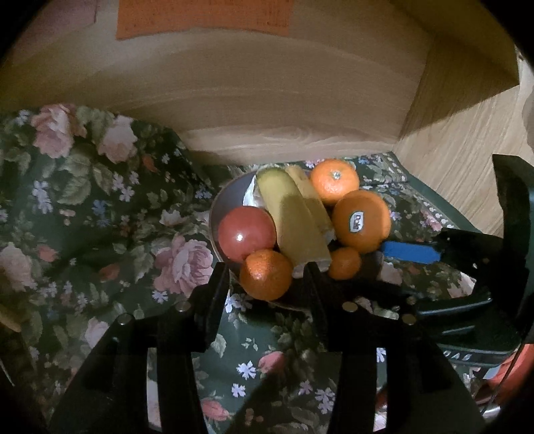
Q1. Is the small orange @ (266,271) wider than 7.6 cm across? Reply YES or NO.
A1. NO

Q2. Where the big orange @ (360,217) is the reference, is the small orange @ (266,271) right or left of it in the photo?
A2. Left

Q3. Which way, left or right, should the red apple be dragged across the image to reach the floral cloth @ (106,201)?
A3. Left

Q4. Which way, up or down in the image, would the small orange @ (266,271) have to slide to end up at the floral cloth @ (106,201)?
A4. Up

